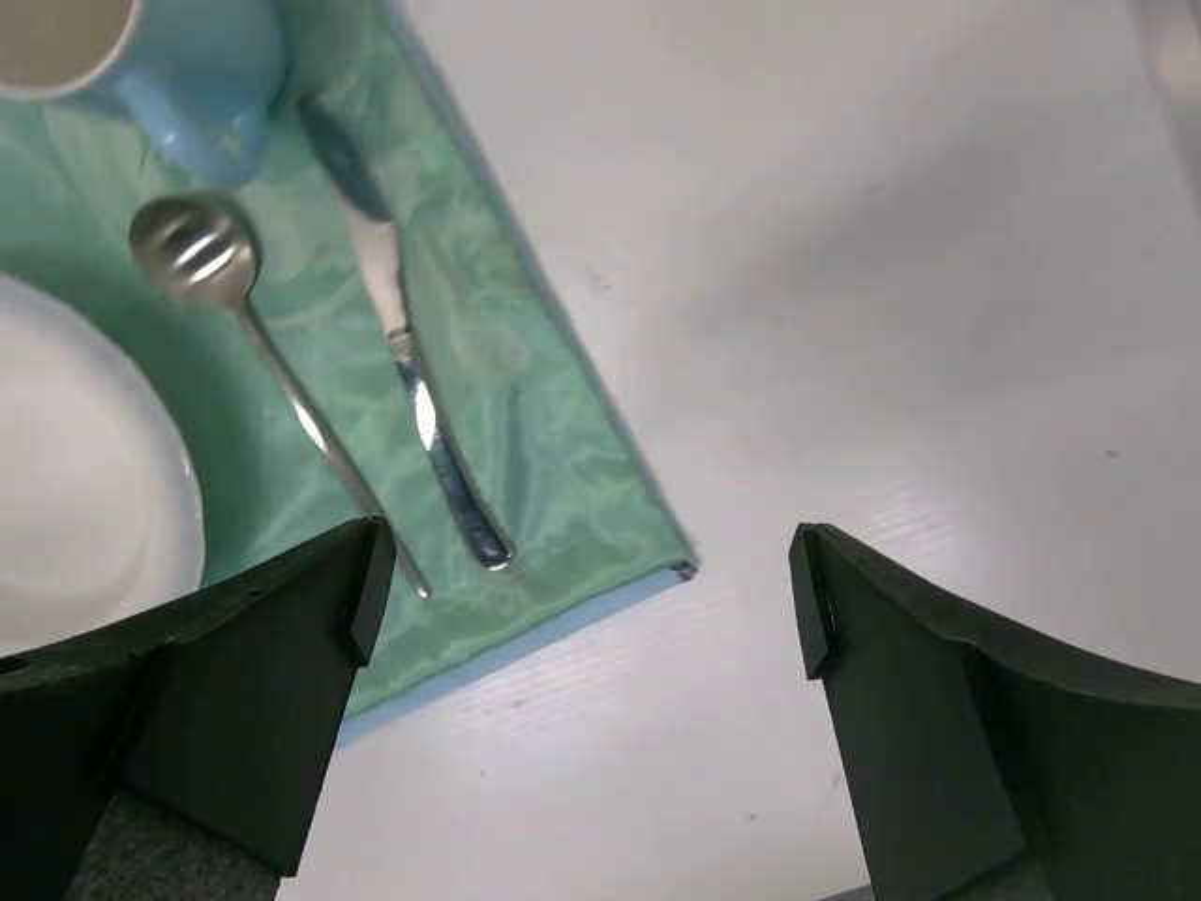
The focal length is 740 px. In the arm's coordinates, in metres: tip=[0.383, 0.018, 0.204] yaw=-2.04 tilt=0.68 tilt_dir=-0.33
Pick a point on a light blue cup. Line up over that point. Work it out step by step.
Light blue cup: at (190, 70)
Where the gripper would land: (654, 408)
Offset right in the picture: about -0.141 m
Offset up in the picture: about 0.119 m
Picture right, in the arm's axes = (cos(yaw), sin(yaw)) = (cos(-2.04), sin(-2.04)) = (-0.452, -0.892)
Picture up, in the arm's axes = (-sin(yaw), cos(yaw)) = (0.892, -0.452)
Move = offset right * picture right + offset up * picture up = -0.141 * (-0.452, -0.892) + 0.119 * (0.892, -0.452) = (0.170, 0.072) m
Goal = tip + move = (0.383, 0.018) + (0.170, 0.072) = (0.553, 0.090) m
Distance to move = sqrt(0.170^2 + 0.072^2) = 0.185 m
Lined up before moving (within 0.02 m)? 0.185 >= 0.02, so no
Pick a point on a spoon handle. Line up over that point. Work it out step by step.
Spoon handle: at (314, 423)
Where the gripper would land: (654, 408)
Offset right in the picture: about -0.157 m
Offset up in the picture: about -0.009 m
Picture right, in the arm's axes = (cos(yaw), sin(yaw)) = (cos(-2.04), sin(-2.04)) = (-0.452, -0.892)
Picture up, in the arm's axes = (-sin(yaw), cos(yaw)) = (0.892, -0.452)
Move = offset right * picture right + offset up * picture up = -0.157 * (-0.452, -0.892) + (-0.009) * (0.892, -0.452) = (0.063, 0.144) m
Goal = tip + move = (0.383, 0.018) + (0.063, 0.144) = (0.446, 0.162) m
Distance to move = sqrt(0.063^2 + 0.144^2) = 0.157 m
Lined up before moving (within 0.02 m)? 0.157 >= 0.02, so no
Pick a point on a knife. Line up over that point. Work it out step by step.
Knife: at (361, 198)
Where the gripper would land: (654, 408)
Offset right in the picture: about -0.128 m
Offset up in the picture: about 0.091 m
Picture right, in the arm's axes = (cos(yaw), sin(yaw)) = (cos(-2.04), sin(-2.04)) = (-0.452, -0.892)
Picture up, in the arm's axes = (-sin(yaw), cos(yaw)) = (0.892, -0.452)
Move = offset right * picture right + offset up * picture up = -0.128 * (-0.452, -0.892) + 0.091 * (0.892, -0.452) = (0.139, 0.073) m
Goal = tip + move = (0.383, 0.018) + (0.139, 0.073) = (0.522, 0.091) m
Distance to move = sqrt(0.139^2 + 0.073^2) = 0.157 m
Lined up before moving (within 0.02 m)? 0.157 >= 0.02, so no
